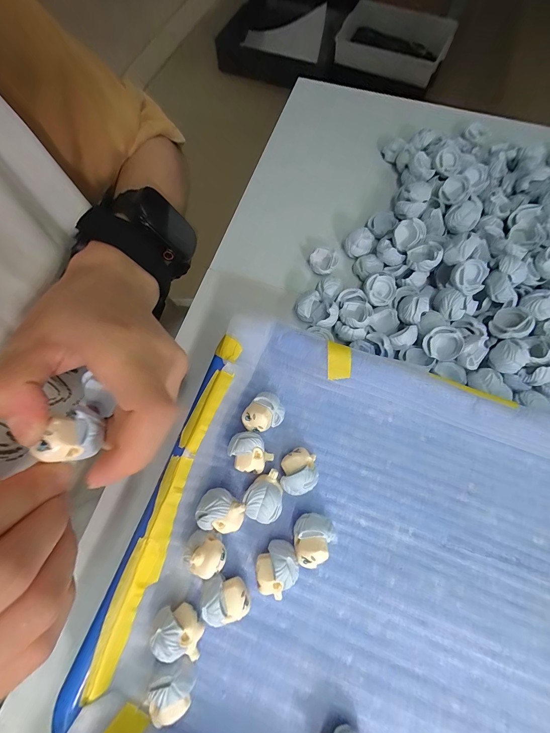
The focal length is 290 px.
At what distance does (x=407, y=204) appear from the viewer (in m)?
0.243

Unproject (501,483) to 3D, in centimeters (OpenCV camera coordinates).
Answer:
(15.1, 7.8, 19.6)

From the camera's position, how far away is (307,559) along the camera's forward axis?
16.6 centimetres

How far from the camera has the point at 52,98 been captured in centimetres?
18.7

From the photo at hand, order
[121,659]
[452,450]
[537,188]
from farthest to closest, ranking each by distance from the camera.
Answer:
[537,188]
[452,450]
[121,659]

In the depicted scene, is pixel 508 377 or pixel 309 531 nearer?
pixel 309 531

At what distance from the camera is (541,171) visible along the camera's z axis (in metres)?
0.239

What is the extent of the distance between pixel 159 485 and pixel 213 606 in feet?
0.229

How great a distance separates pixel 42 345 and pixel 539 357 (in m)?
0.285

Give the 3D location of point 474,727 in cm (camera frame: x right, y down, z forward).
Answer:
(10.6, 19.2, 15.7)

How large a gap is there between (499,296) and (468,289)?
0.021m

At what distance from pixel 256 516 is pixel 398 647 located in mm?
108

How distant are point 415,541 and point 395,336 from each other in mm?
134

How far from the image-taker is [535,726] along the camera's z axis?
0.518ft

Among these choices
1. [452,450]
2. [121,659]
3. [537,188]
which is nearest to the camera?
[121,659]

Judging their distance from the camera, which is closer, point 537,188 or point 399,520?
point 399,520

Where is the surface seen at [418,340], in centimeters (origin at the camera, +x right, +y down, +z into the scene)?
(10.8, -2.0, 22.2)

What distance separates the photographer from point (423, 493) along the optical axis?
194 millimetres

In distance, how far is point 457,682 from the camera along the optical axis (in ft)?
0.533

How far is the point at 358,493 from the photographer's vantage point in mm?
193

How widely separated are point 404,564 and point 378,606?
28mm

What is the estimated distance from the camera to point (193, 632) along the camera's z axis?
0.524 feet
